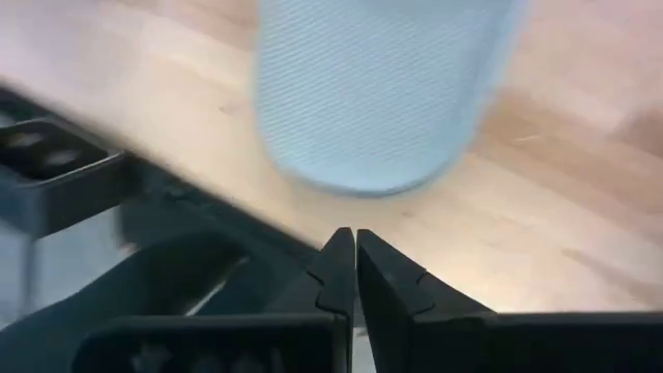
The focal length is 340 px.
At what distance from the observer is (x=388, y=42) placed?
0.117m

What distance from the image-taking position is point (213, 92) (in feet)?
0.473

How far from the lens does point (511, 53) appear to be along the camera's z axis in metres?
0.114

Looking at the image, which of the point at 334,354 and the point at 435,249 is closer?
the point at 334,354

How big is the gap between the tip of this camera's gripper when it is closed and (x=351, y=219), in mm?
37

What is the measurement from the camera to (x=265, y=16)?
0.407 ft

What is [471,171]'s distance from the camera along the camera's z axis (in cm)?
12.9

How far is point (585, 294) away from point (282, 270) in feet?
0.414

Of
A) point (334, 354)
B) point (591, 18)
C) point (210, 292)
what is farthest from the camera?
point (210, 292)

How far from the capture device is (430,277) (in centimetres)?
7.2

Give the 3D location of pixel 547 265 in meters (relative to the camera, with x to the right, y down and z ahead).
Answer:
(0.086, 0.032, 0.132)

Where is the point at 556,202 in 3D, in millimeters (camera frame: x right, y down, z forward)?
(84, 6, 125)

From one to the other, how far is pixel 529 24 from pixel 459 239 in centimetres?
8.1

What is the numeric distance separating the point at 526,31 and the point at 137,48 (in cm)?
15.4

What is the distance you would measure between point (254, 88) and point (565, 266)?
0.143 meters

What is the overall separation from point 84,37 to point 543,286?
8.90 inches

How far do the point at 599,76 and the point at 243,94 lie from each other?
0.129 m

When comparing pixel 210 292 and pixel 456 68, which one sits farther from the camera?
pixel 210 292

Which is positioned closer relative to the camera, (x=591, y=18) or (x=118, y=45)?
(x=591, y=18)

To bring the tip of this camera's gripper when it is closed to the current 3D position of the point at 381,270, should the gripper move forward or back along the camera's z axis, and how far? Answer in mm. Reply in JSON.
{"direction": "back", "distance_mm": 35}

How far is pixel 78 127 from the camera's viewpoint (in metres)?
0.163

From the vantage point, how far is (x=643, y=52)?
105 mm

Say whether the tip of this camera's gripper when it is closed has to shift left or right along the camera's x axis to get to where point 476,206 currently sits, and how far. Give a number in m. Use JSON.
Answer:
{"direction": "right", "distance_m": 0.047}

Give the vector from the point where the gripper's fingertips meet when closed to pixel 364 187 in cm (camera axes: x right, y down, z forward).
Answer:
(0.3, -1.8, 2.7)

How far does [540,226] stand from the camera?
0.422 ft

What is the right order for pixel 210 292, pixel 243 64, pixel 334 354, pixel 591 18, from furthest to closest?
1. pixel 210 292
2. pixel 243 64
3. pixel 591 18
4. pixel 334 354

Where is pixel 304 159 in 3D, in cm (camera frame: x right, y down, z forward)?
(-1.1, -1.1, 13.8)
